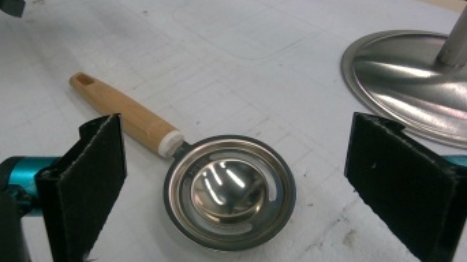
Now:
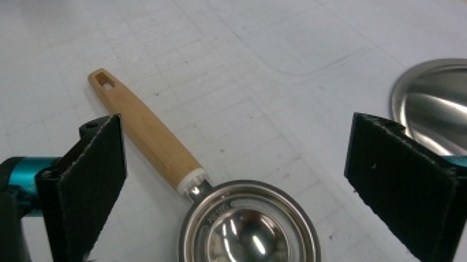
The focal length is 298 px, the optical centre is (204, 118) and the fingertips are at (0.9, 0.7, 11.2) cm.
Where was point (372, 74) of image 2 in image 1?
[322, 50]
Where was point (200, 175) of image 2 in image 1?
[177, 135]
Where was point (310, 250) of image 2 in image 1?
[285, 182]
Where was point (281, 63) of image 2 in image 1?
[243, 52]
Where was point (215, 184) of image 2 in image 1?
[193, 143]
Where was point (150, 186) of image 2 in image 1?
[134, 158]
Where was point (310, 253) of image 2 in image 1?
[286, 184]
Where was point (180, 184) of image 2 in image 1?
[160, 145]
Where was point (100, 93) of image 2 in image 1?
[81, 90]
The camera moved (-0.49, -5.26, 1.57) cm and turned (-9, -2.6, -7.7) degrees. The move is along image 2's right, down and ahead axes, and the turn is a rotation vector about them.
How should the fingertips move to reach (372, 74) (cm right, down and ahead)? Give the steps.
Match in image 1: (322, 50)
Lens distortion: small
Corrected for the turn = (322, 50) rotated by (9, 2.6, 7.7) degrees = (356, 16)
Shift in y = 16 - 74 = -58 px
Pixels from centre = 16 - 118 = -102 px
Depth = (focal length * move down - pixels from centre * move ahead) / shift = (298 * (-5.26) - (-102) * 1.57) / (-58) = (-1567.48 - (-160.14)) / (-58) = -1407.34 / (-58) = 24.3 cm
Right of the camera = (x - centre x) * depth / focal length = (372 - 204) * 24.3 / 298 = 13.7 cm
Down from the camera = (y - centre y) * depth / focal length = (74 - 118) * 24.3 / 298 = -3.6 cm
From the fingertips = (right, down, depth) - fingertips = (13.7, -3.6, 24.3) - (0.9, 0.7, 11.2) = (12.8, -4.3, 13.1) cm
If I closed now, would that point be between the fingertips? no
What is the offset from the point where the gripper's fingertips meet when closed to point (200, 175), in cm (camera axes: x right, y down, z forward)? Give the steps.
Match in image 1: (177, 135)
Lens distortion: small
Corrected for the turn = (177, 135) rotated by (9, 2.6, 7.7) degrees = (192, 85)
Shift in y = 85 - 175 = -90 px
Pixels from centre = 85 - 118 = -33 px
Depth = (focal length * move down - pixels from centre * move ahead) / shift = (298 * (-5.26) - (-33) * 1.57) / (-90) = (-1567.48 - (-51.81)) / (-90) = -1515.67 / (-90) = 16.8 cm
Right of the camera = (x - centre x) * depth / focal length = (200 - 204) * 16.8 / 298 = -0.2 cm
Down from the camera = (y - centre y) * depth / focal length = (175 - 118) * 16.8 / 298 = 3.2 cm
From the fingertips = (right, down, depth) - fingertips = (-0.2, 3.2, 16.8) - (0.9, 0.7, 11.2) = (-1.1, 2.5, 5.6) cm
If I closed now, would that point be between the fingertips? no
